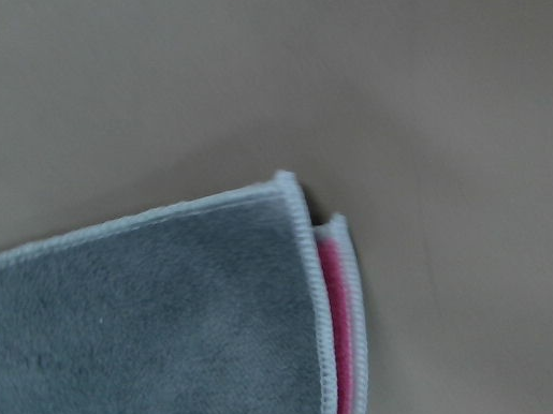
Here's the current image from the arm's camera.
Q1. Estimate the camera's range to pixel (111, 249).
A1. The depth of pixel (111, 249) is 198 mm.

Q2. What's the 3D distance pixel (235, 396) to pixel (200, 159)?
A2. The vector from pixel (235, 396) to pixel (200, 159) has a length of 93 mm.

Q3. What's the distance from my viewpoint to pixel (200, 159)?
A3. The distance from the camera to pixel (200, 159) is 193 mm.

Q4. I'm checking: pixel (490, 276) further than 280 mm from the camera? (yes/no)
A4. No.

